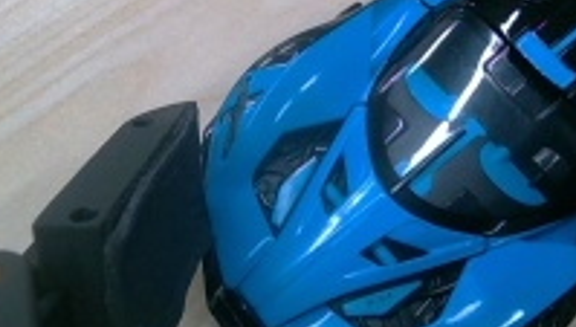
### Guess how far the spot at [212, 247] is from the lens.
4.2 inches

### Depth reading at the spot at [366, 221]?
4.0 inches

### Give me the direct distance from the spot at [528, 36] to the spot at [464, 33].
0.4 inches

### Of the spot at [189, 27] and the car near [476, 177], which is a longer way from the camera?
the spot at [189, 27]

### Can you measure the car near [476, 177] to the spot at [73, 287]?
2.5 inches

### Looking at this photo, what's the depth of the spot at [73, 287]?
2.7 inches

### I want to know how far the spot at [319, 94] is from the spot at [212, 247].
1.2 inches

